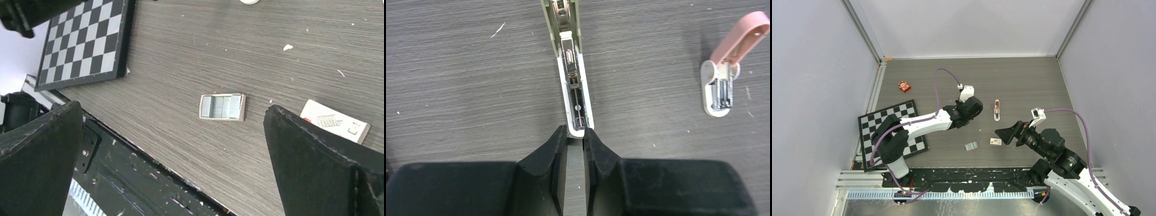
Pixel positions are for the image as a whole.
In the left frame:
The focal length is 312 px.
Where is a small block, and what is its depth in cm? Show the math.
Position in the image: (221, 106)
Edge pixels: (221, 120), (223, 93)
Size in the image = sqrt((223 - 221)^2 + (120 - 93)^2) = 27 px
Real size: about 3.2 cm
Distance = focal length * real size / size in the image = 312 * 3.2 / 27 = 37.0 cm
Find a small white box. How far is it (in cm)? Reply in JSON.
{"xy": [335, 121], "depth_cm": 27.8}
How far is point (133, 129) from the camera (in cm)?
48.2
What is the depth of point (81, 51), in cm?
61.3
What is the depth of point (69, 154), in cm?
13.2
